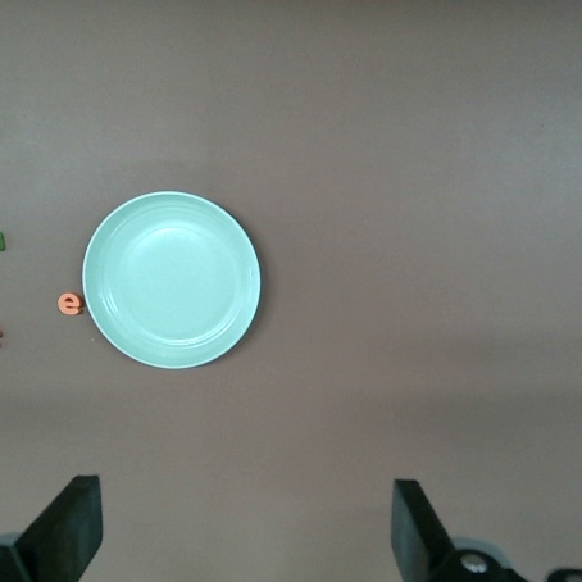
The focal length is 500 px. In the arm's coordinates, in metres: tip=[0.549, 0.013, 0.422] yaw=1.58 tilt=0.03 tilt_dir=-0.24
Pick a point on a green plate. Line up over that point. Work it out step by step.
Green plate: pixel (171, 280)
Going straight down, the gripper lands at: (273, 309)
Error right in the image ≈ -0.118 m
Error up in the image ≈ 0.037 m
Image right, in the arm's axes = (cos(yaw), sin(yaw)) = (cos(1.58), sin(1.58)) = (-0.009, 1.000)
Image up, in the arm's axes = (-sin(yaw), cos(yaw)) = (-1.000, -0.009)
Move = error right × image right + error up × image up = -0.118 × (-0.009, 1.000) + 0.037 × (-1.000, -0.009) = (-0.036, -0.118) m
Goal = tip + move = (0.549, 0.013) + (-0.036, -0.118) = (0.513, -0.105) m
Length of the move = √((-0.036)² + (-0.118)²) = 0.123 m
Lined up already (within 0.02 m)? 0.123 ≥ 0.02, so no
